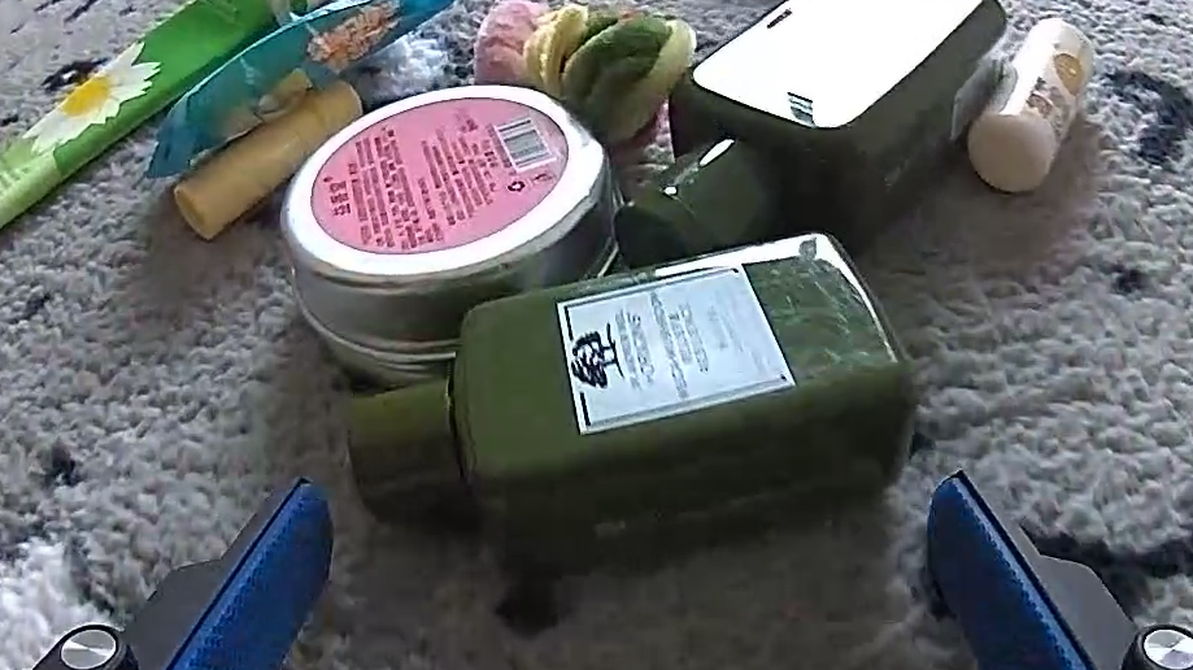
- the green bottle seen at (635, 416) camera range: 10.5 centimeters
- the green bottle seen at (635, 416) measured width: 4.3 centimeters
